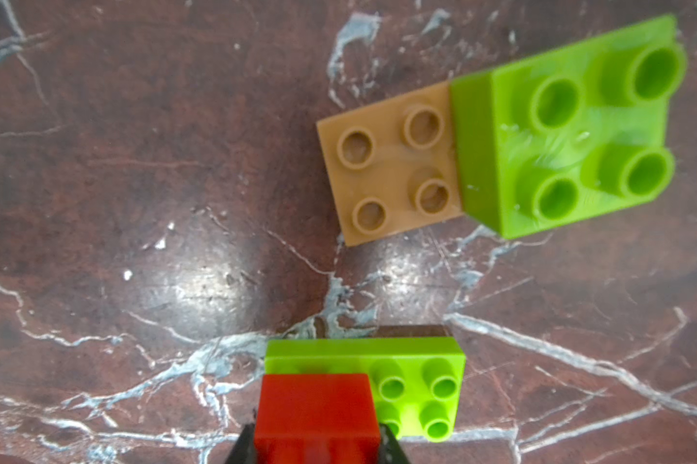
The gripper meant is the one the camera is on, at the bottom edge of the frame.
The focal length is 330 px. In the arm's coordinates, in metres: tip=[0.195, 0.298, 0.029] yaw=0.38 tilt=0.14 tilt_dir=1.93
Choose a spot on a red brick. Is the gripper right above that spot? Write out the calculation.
Red brick: pixel (316, 403)
Where the gripper would land: (316, 439)
Offset right in the picture ≈ -0.001 m
Offset up in the picture ≈ 0.014 m
Picture right, in the arm's axes = (cos(yaw), sin(yaw)) = (cos(0.38), sin(0.38)) = (0.929, 0.371)
Picture up, in the arm's axes = (-sin(yaw), cos(yaw)) = (-0.371, 0.929)
Move = offset right × picture right + offset up × picture up = -0.001 × (0.929, 0.371) + 0.014 × (-0.371, 0.929) = (-0.006, 0.013) m
New position = tip + move = (0.195, 0.298) + (-0.006, 0.013) = (0.189, 0.311) m
Distance to move = √((-0.006)² + 0.013²) = 0.014 m
Lined up (within 0.02 m)? 0.014 < 0.02, so yes
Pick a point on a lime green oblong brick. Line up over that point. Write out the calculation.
Lime green oblong brick: pixel (420, 390)
Where the gripper would land: (316, 439)
Offset right in the picture ≈ 0.034 m
Offset up in the picture ≈ 0.006 m
Picture right, in the arm's axes = (cos(yaw), sin(yaw)) = (cos(0.38), sin(0.38)) = (0.929, 0.371)
Picture up, in the arm's axes = (-sin(yaw), cos(yaw)) = (-0.371, 0.929)
Move = offset right × picture right + offset up × picture up = 0.034 × (0.929, 0.371) + 0.006 × (-0.371, 0.929) = (0.029, 0.018) m
New position = tip + move = (0.195, 0.298) + (0.029, 0.018) = (0.224, 0.316) m
Distance to move = √(0.029² + 0.018²) = 0.034 m
Lined up already (within 0.02 m)? 0.034 ≥ 0.02, so no
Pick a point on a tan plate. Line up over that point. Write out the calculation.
Tan plate: pixel (390, 169)
Where the gripper would land: (316, 439)
Offset right in the picture ≈ 0.017 m
Offset up in the picture ≈ 0.071 m
Picture right, in the arm's axes = (cos(yaw), sin(yaw)) = (cos(0.38), sin(0.38)) = (0.929, 0.371)
Picture up, in the arm's axes = (-sin(yaw), cos(yaw)) = (-0.371, 0.929)
Move = offset right × picture right + offset up × picture up = 0.017 × (0.929, 0.371) + 0.071 × (-0.371, 0.929) = (-0.011, 0.072) m
New position = tip + move = (0.195, 0.298) + (-0.011, 0.072) = (0.184, 0.370) m
Distance to move = √((-0.011)² + 0.072²) = 0.073 m
Lined up already (within 0.02 m)? 0.073 ≥ 0.02, so no
